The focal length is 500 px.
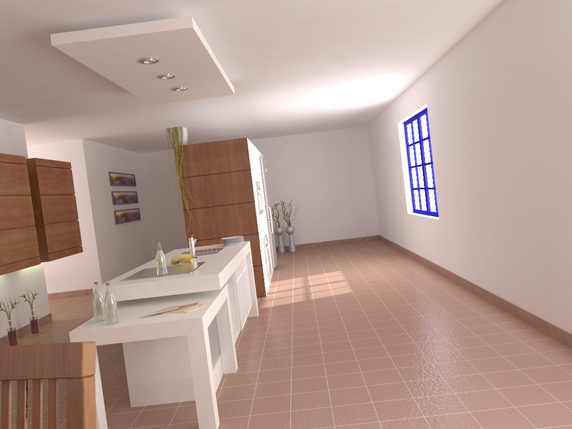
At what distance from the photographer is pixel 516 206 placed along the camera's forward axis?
3931 millimetres

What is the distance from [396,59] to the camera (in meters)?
5.13

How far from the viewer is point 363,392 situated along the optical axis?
3.02 meters

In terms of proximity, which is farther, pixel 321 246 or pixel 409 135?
pixel 321 246

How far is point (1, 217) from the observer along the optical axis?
4.88 meters

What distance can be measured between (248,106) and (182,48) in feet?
10.9

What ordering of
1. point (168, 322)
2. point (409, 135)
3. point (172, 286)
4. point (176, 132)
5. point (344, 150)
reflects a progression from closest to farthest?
point (168, 322)
point (172, 286)
point (176, 132)
point (409, 135)
point (344, 150)

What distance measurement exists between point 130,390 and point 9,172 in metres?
3.07

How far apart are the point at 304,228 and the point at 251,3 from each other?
791cm

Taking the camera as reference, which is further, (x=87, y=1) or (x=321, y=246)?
(x=321, y=246)

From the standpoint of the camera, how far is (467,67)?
4619 millimetres

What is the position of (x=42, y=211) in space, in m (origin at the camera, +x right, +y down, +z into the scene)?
(-2.79, -0.04, 5.68)

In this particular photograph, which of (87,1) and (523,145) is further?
(523,145)

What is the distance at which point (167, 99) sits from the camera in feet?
16.6

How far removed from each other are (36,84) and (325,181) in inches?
280

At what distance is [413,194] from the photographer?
306 inches

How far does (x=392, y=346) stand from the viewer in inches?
149

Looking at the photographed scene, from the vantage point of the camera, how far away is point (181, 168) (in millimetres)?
6159

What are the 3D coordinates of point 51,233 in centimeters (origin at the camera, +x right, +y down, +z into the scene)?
(-276, 22, 581)

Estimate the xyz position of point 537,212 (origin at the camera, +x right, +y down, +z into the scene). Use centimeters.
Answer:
(183, -1, 360)

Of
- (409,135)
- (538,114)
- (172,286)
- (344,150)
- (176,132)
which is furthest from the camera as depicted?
(344,150)

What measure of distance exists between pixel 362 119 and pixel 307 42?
566 centimetres

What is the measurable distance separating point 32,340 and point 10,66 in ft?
9.84
